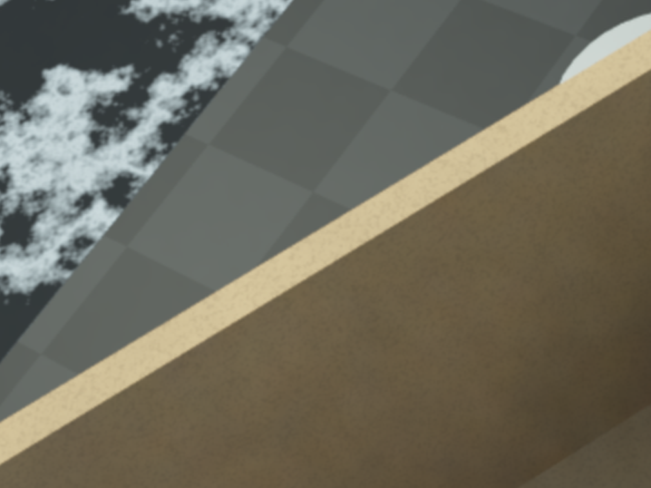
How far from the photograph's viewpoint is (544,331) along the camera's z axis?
1.378 ft

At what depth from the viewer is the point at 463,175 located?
37.2 cm

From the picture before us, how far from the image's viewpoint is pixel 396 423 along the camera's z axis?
41.8cm

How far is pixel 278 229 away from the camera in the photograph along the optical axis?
1.741 ft
